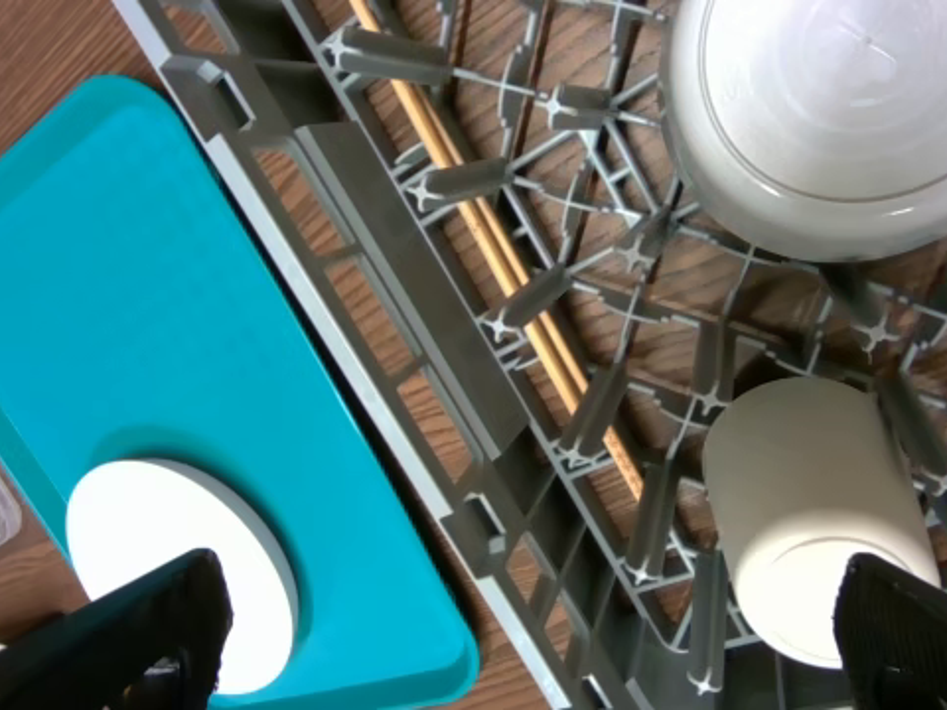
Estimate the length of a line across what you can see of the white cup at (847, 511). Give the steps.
True size ≈ 6.1 cm
Opposite edges: (722, 549), (915, 492)
Size in pixels = √((915 − 722)² + (549 − 492)²) = 201 px
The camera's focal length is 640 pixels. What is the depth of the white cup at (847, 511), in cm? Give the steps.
Distance = focal length × true size / size in pixels = 640 × 6.1 / 201 = 19.4 cm
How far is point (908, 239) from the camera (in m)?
0.174
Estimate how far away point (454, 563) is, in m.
0.383
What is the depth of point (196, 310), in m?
0.377
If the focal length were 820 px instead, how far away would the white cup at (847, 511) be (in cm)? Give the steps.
Distance = focal length × true size / size in pixels = 820 × 6.1 / 201 = 24.9 cm
